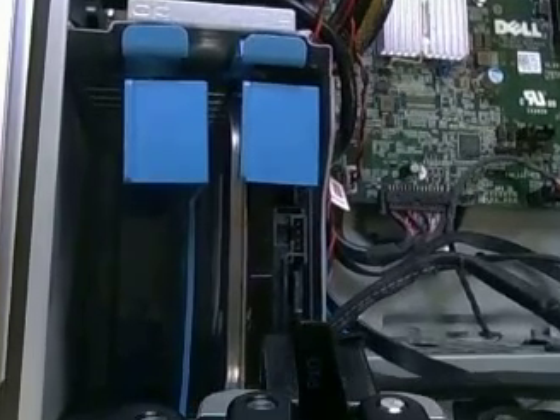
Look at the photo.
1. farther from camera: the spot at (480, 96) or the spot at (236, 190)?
The spot at (480, 96) is further away.
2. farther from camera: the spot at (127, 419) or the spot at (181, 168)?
The spot at (181, 168) is further away.
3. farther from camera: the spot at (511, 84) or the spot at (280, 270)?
The spot at (511, 84) is further away.
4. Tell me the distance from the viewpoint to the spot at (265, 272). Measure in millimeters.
171 mm from the camera.
